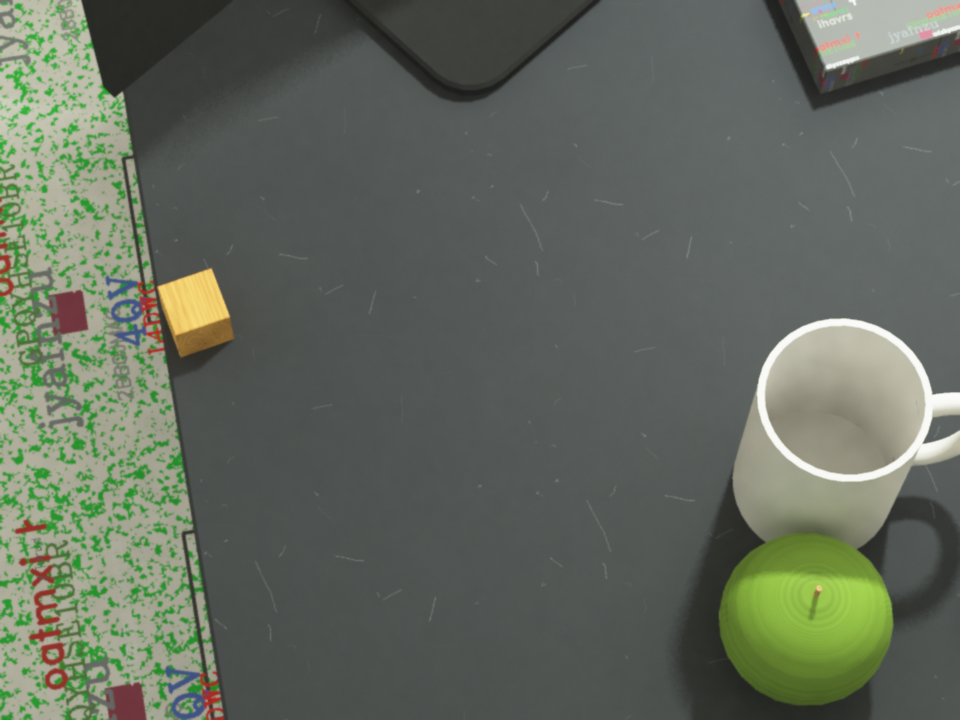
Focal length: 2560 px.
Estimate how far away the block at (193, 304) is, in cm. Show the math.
Physical span ≈ 3.7 cm
Endpoints: (184, 278), (208, 347)
Span in the image = √((208 − 184)² + (347 − 278)²) = 73 px
Distance = focal length × physical span / span in the image = 2560 × 3.7 / 73 = 129.8 cm
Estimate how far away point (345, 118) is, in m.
1.331
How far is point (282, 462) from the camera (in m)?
1.257
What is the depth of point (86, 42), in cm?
216.0
